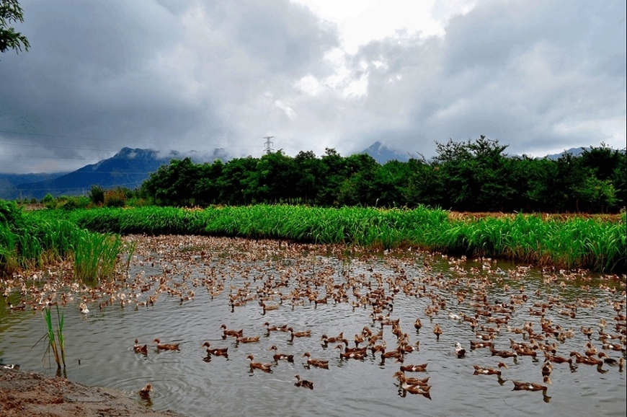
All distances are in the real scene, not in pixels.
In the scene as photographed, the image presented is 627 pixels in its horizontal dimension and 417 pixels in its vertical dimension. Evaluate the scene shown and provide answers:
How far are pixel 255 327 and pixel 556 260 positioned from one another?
27.7 ft

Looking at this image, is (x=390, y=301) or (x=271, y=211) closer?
(x=390, y=301)

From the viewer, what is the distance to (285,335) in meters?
7.50

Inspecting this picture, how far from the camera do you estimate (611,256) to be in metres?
11.8

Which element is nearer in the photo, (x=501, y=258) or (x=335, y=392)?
(x=335, y=392)

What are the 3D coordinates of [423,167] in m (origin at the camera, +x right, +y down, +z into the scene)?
(5.43, -2.01, 24.17)

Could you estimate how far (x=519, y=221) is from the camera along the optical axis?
1526cm

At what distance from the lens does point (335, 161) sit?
34.7 meters

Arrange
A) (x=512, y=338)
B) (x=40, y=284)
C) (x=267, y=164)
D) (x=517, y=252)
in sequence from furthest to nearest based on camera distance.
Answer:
(x=267, y=164), (x=517, y=252), (x=40, y=284), (x=512, y=338)

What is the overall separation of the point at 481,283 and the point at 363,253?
552cm

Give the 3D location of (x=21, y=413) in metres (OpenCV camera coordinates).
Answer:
(-2.70, 1.89, 4.52)

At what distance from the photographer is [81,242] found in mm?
12234

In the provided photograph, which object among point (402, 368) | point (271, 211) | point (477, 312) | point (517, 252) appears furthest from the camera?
point (271, 211)

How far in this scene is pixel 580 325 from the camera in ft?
25.0

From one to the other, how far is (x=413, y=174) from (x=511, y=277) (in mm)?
13676

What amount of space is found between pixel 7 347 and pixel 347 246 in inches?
461

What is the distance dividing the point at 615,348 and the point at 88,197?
141 ft

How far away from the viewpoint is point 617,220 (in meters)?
16.0

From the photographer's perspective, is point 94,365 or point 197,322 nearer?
point 94,365

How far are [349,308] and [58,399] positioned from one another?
16.8 ft

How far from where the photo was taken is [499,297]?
9.51m

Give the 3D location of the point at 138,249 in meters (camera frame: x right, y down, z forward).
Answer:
(-6.58, 1.53, 18.41)

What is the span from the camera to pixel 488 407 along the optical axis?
16.5ft
